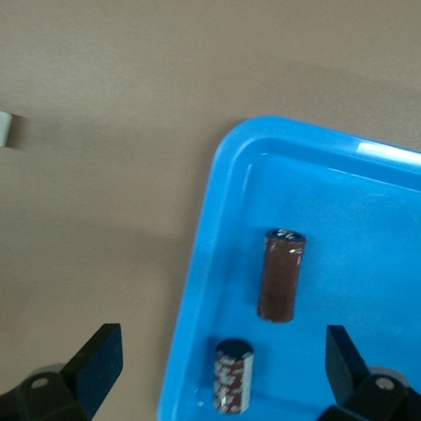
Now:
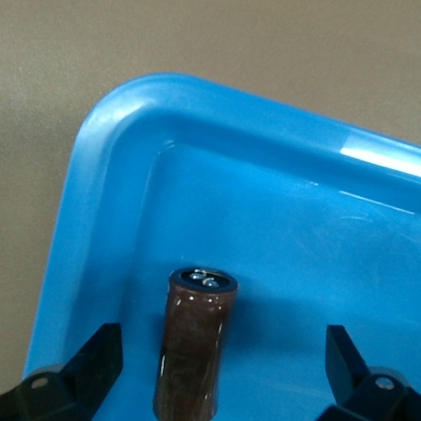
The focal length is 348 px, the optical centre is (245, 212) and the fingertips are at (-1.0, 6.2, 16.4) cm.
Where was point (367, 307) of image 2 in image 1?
[388, 252]
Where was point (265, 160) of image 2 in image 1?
[320, 161]
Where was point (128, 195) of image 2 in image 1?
[239, 186]
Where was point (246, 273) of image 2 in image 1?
[309, 232]
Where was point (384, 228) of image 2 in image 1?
[397, 201]
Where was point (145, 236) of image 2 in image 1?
[247, 210]
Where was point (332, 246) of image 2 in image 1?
[363, 213]
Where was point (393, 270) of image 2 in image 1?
[404, 227]
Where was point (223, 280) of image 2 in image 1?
[297, 236]
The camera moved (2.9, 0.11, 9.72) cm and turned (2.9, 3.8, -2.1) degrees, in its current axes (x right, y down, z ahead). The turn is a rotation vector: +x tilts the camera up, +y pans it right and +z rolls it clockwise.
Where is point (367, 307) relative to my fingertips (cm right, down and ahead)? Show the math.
In image 1: (388, 252)
Lens distortion: small
Corrected for the turn = (388, 252) rotated by (-2.9, -3.8, 2.1) degrees = (361, 273)
Parallax in y = 273 - 307 = -34 px
Pixels from centre = 273 - 212 = 61 px
Depth = (focal length * move down - pixels from centre * move ahead) / parallax = (348 * 0.11 - 61 * 9.72) / (-34) = (38.28 - 592.92) / (-34) = -554.64 / (-34) = 16.3 cm
Right of the camera = (x - centre x) * depth / focal length = (367 - 245) * 16.3 / 348 = 5.7 cm
Down from the camera = (y - centre y) * depth / focal length = (307 - 212) * 16.3 / 348 = 4.4 cm
Offset = (right, down, depth) - fingertips = (5.7, 4.4, 16.3) - (-1.0, 6.2, 16.4) = (6.7, -1.8, -0.1) cm
Is that point where the fingertips would close? no
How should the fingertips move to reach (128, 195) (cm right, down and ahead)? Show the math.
In image 1: (239, 186)
Lens distortion: small
Corrected for the turn = (239, 186) rotated by (-2.9, -3.8, 2.1) degrees = (217, 203)
Parallax in x = 217 - 128 = 89 px
Pixels from centre = 217 - 245 = -28 px
Depth = (focal length * move right - pixels from centre * move ahead) / parallax = (348 * 2.9 - (-28) * 9.72) / 89 = (1009.2 - (-272.16)) / 89 = 1281.36 / 89 = 14.4 cm
Right of the camera = (x - centre x) * depth / focal length = (128 - 245) * 14.4 / 348 = -4.8 cm
Down from the camera = (y - centre y) * depth / focal length = (195 - 212) * 14.4 / 348 = -0.7 cm
Offset = (right, down, depth) - fingertips = (-4.8, -0.7, 14.4) - (-1.0, 6.2, 16.4) = (-3.8, -6.9, -2.0) cm
Is that point where the fingertips would close? no
